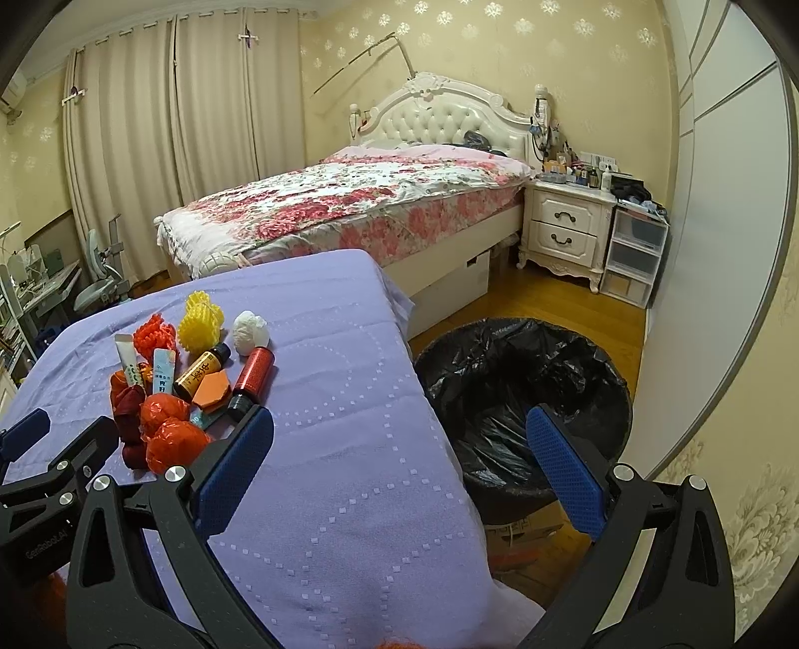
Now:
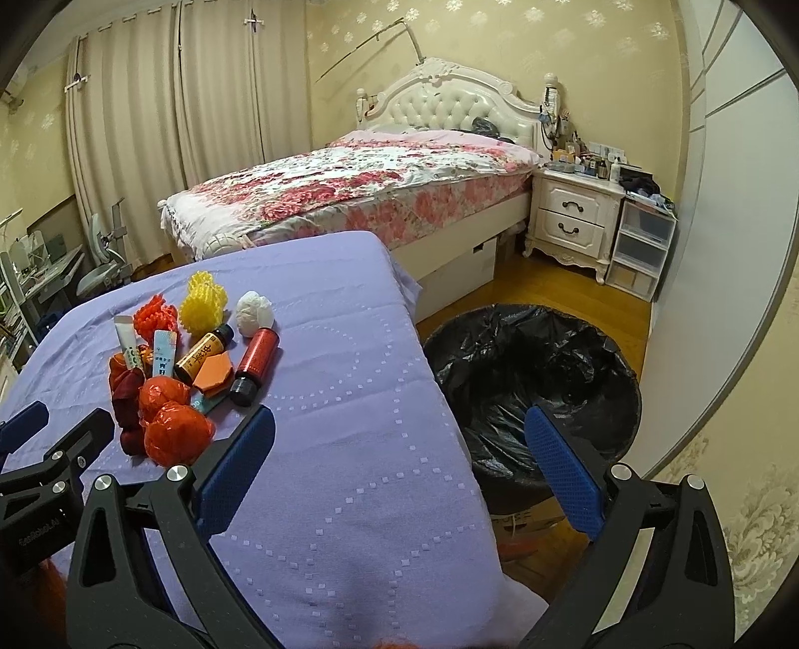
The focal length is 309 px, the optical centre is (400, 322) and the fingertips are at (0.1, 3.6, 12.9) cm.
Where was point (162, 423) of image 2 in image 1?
[163, 438]
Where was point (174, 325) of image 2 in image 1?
[173, 344]
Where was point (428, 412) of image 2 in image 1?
[418, 426]
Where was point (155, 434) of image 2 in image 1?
[156, 449]
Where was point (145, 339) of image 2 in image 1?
[145, 357]
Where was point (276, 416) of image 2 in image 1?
[275, 424]
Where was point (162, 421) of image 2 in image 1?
[163, 436]
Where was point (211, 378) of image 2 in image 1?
[209, 395]
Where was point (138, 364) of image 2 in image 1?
[139, 382]
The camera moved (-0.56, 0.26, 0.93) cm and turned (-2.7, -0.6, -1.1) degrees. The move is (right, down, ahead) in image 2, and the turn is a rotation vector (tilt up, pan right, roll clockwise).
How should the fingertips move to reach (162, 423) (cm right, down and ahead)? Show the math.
Same point in image 1: (163, 438)
Lens distortion: too large to triangulate
Estimated depth ≈ 14.3 cm
Right of the camera ≈ -15.0 cm
Down from the camera ≈ 6.3 cm
From the fingertips = (right, down, depth) - fingertips = (-15.0, 6.3, 14.3) - (0.1, 3.6, 12.9) = (-15.1, 2.7, 1.4) cm
Would closing now pinch that exact spot? no
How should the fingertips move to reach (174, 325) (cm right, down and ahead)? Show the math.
Same point in image 1: (173, 344)
Lens distortion: too large to triangulate
Estimated depth ≈ 25.5 cm
Right of the camera ≈ -23.3 cm
Down from the camera ≈ 0.4 cm
From the fingertips = (right, down, depth) - fingertips = (-23.3, 0.4, 25.5) - (0.1, 3.6, 12.9) = (-23.4, -3.2, 12.6) cm
Would closing now pinch that exact spot? no
